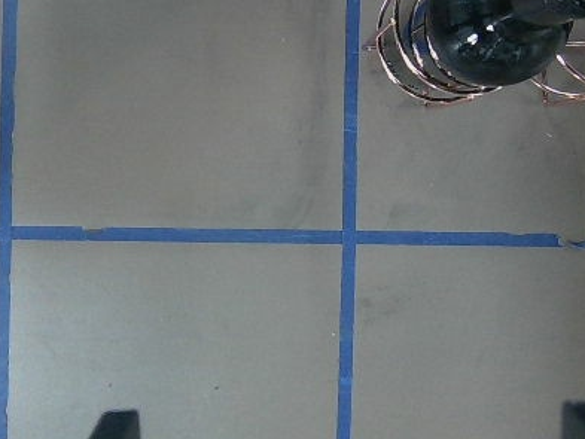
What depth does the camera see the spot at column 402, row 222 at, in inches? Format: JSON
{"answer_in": 19.7}
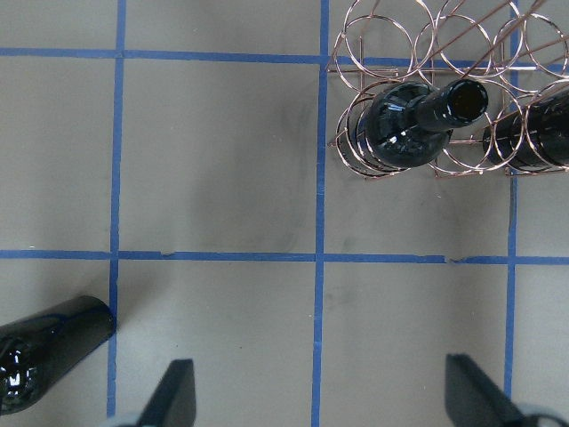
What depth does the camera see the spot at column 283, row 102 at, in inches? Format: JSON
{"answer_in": 19.5}
